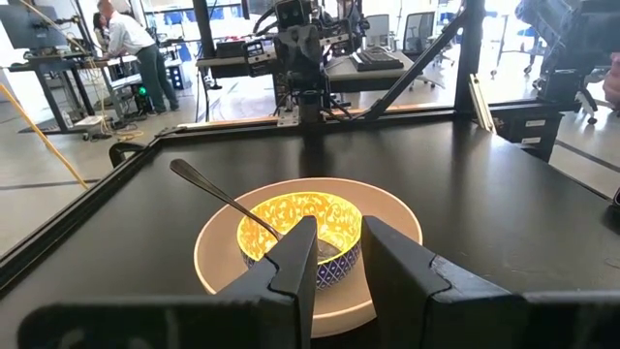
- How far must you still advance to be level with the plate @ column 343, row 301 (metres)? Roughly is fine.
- 0.13m forward.
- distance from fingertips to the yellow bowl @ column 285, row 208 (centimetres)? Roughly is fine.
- Close to 23cm.
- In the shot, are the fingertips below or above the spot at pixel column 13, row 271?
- In the shot, the fingertips are above the spot at pixel column 13, row 271.
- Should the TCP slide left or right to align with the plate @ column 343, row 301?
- Going by the photo, right.
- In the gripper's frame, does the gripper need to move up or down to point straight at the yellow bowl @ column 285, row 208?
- The gripper should go down.
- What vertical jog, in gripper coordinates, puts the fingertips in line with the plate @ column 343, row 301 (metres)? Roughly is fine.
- It's 0.14m down.
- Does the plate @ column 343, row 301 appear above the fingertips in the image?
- No.
